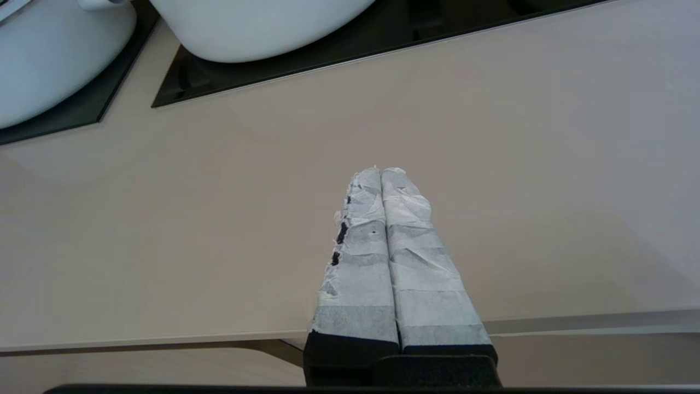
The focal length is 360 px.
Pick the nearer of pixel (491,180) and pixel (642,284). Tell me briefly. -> Looks like pixel (642,284).
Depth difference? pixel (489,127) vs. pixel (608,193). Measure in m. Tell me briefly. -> Close to 0.056 metres.
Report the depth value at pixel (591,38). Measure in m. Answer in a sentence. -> I'd say 0.313 metres.
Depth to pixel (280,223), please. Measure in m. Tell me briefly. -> 0.280 metres from the camera.
